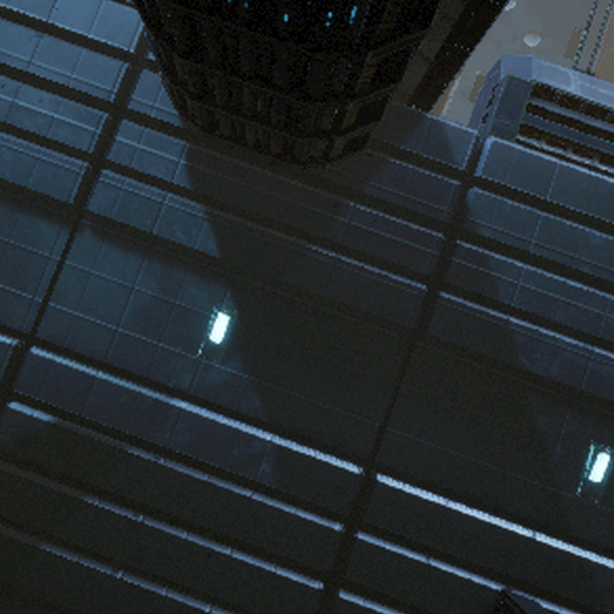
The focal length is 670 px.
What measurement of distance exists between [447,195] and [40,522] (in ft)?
27.9

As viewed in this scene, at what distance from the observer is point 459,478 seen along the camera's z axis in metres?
11.3

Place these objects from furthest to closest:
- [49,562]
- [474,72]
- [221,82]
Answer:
[474,72]
[49,562]
[221,82]

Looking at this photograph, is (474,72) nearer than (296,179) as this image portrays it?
No

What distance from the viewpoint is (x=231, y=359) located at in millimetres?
11177

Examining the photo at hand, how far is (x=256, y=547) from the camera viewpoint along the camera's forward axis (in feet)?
35.6

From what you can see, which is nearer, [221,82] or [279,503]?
[221,82]

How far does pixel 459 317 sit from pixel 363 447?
8.76 ft

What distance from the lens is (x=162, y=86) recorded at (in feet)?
36.6

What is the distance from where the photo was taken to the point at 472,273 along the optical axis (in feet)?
37.2

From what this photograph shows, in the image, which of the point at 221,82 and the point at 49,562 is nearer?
the point at 221,82

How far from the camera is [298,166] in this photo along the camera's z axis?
10.5 metres

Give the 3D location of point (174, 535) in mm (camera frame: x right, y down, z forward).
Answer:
(-2139, 3609, 10737)

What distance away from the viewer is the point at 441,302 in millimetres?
11271

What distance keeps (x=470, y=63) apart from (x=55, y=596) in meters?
23.7

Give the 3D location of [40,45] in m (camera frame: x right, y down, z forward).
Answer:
(-4.58, -4.51, 11.03)

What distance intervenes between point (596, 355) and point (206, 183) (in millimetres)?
7045

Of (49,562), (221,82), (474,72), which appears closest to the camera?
(221,82)

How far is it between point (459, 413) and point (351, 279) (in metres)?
2.87

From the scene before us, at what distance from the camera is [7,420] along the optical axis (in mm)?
10645

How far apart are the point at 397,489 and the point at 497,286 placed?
3.72 metres

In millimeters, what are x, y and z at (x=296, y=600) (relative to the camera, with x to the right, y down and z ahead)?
(-207, 4602, 10819)

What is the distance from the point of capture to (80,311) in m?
11.0
